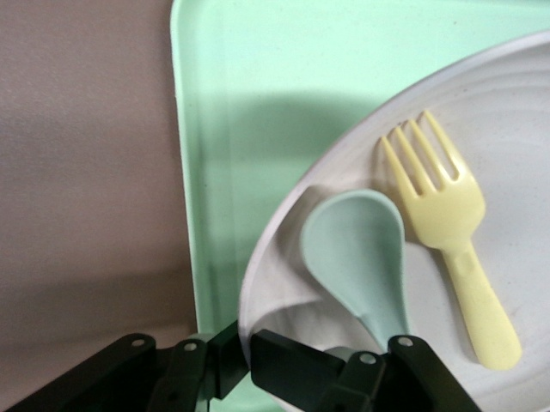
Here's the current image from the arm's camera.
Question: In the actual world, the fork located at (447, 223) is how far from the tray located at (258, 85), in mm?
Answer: The distance is about 109 mm.

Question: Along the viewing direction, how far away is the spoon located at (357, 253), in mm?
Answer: The depth is 137 mm.

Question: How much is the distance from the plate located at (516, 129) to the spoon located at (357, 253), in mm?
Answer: That's roughly 80 mm.

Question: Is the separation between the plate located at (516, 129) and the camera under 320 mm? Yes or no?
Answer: yes

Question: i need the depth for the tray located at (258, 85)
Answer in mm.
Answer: I'd estimate 166 mm.

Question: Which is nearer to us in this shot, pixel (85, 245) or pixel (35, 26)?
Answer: Pixel (35, 26), I think.

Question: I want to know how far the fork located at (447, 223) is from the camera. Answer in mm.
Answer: 137 mm or so.

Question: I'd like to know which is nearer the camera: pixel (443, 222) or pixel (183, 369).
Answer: Pixel (183, 369), it seems.

